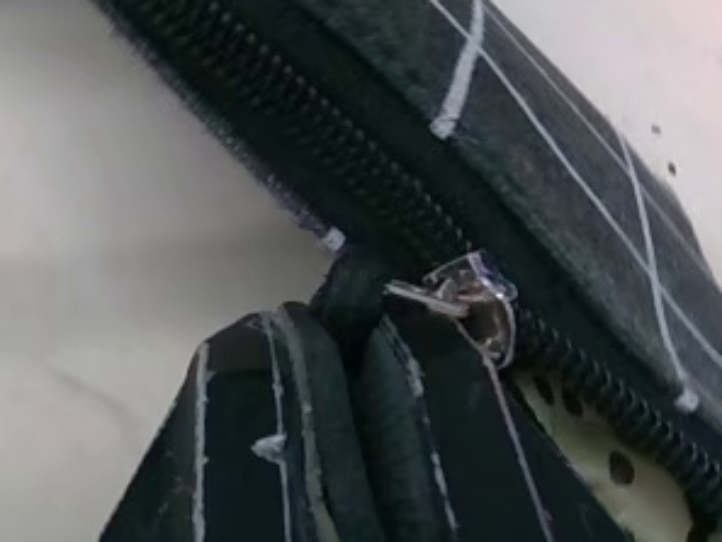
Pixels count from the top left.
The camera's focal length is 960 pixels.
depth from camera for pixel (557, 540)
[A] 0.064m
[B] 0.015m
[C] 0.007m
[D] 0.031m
A
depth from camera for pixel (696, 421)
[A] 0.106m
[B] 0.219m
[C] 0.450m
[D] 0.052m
A
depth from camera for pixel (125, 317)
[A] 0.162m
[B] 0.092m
A
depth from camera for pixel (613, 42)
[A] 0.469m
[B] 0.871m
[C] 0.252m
C
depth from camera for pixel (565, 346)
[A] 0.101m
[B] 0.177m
A
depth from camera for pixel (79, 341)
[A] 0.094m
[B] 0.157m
B
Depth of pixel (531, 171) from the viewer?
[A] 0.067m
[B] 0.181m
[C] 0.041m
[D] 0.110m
D
